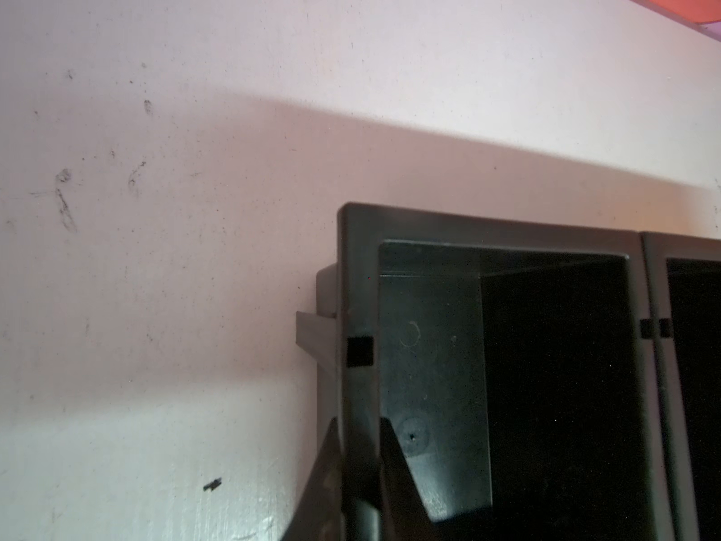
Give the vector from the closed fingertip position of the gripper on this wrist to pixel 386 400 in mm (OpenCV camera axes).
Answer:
(15, 12, 59)

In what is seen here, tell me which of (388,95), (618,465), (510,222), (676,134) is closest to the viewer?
(510,222)

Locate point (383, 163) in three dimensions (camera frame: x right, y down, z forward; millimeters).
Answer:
(12, -55, 166)

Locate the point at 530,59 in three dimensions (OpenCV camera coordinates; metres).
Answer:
(0.121, -0.141, 0.217)

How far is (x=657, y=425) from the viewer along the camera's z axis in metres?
0.12

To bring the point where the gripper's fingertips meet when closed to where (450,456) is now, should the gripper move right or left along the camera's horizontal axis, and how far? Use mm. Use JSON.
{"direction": "right", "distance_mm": 50}

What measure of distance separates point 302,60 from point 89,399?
6.71 inches

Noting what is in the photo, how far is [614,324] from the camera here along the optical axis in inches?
4.85

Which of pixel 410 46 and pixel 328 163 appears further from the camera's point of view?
pixel 410 46

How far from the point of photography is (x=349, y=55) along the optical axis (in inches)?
6.51

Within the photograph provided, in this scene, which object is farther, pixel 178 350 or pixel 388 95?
pixel 388 95

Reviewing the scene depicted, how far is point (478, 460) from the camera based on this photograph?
170 mm

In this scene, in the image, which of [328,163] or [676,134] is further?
[676,134]

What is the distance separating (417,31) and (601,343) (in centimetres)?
18.6

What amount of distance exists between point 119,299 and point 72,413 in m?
0.04

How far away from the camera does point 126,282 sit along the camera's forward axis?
0.12 m

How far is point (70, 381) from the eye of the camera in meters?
0.11

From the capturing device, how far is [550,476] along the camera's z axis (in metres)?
0.15

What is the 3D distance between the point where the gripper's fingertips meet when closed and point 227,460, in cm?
7.1

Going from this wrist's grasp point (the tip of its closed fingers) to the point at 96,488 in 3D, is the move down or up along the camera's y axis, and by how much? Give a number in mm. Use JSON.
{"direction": "down", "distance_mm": 28}

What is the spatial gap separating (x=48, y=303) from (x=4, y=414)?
38mm

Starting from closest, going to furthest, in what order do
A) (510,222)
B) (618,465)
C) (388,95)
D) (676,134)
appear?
(510,222), (618,465), (388,95), (676,134)

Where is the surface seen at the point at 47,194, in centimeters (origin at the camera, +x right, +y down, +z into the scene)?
(-12.2, -2.8, 11.5)

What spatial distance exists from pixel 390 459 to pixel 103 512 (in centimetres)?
11.9

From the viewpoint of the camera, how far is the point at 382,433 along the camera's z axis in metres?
0.09

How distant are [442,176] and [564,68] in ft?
0.48

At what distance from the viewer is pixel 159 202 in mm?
128
